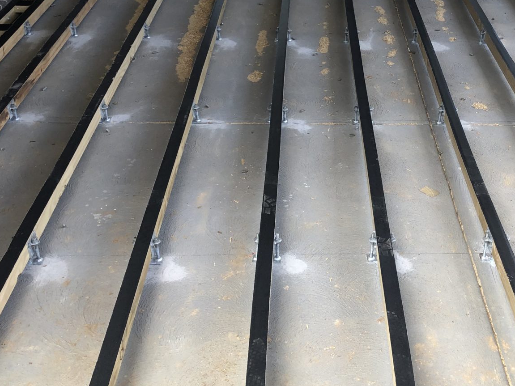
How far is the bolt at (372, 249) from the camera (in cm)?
252.0
